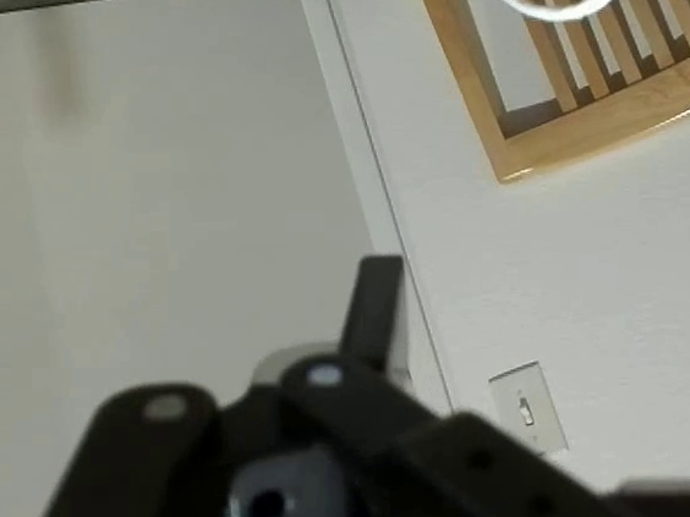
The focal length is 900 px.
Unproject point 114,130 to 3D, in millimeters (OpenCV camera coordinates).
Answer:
(-494, -284, 2050)

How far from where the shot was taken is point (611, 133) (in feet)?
3.945

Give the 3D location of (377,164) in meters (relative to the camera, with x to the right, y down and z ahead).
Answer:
(0.051, -0.145, 1.379)

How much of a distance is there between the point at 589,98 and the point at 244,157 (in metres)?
0.970

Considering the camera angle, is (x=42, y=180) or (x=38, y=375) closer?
(x=38, y=375)

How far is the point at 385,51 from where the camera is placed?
1.388 m

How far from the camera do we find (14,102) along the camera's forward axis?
2080 mm

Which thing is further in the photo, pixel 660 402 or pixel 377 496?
pixel 660 402

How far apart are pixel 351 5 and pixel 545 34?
1.085 ft

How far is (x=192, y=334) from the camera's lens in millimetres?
1897

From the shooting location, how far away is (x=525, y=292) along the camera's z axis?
49.94 inches

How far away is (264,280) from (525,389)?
0.799 m

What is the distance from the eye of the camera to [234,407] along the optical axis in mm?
122

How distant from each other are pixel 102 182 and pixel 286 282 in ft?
1.485

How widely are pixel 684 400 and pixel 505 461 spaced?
1178 millimetres

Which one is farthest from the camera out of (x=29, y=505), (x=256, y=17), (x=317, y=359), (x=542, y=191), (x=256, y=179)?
(x=256, y=17)

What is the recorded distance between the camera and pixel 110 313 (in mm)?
1918

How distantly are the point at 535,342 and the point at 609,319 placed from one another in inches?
4.37

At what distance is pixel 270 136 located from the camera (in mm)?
2036

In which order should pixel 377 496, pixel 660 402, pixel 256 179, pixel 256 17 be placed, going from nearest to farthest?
1. pixel 377 496
2. pixel 660 402
3. pixel 256 179
4. pixel 256 17

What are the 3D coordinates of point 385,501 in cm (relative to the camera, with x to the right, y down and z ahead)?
(0.5, 2.5, 9.6)

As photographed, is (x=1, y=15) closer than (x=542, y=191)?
No

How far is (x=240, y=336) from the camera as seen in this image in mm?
1892
